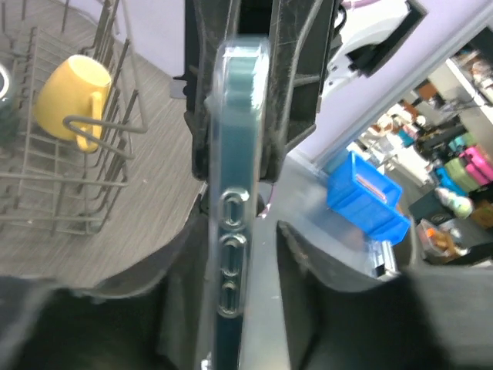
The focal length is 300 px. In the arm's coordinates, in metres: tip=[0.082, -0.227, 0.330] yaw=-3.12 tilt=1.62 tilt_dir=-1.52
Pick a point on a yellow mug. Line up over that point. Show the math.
Yellow mug: at (75, 90)
Where the gripper would land: (97, 364)
Offset right in the picture: about -0.142 m
Offset up in the picture: about 0.275 m
Picture right, in the arm's axes = (cos(yaw), sin(yaw)) = (cos(-3.12), sin(-3.12)) = (-1.000, -0.022)
Picture up, in the arm's axes = (-sin(yaw), cos(yaw)) = (0.022, -1.000)
Move = offset right * picture right + offset up * picture up = -0.142 * (-1.000, -0.022) + 0.275 * (0.022, -1.000) = (0.148, -0.272) m
New position = tip + move = (0.082, -0.227) + (0.148, -0.272) = (0.230, -0.499) m
Distance to move = sqrt(0.148^2 + (-0.272)^2) = 0.310 m
Lined up already (within 0.02 m)? 0.310 >= 0.02, so no
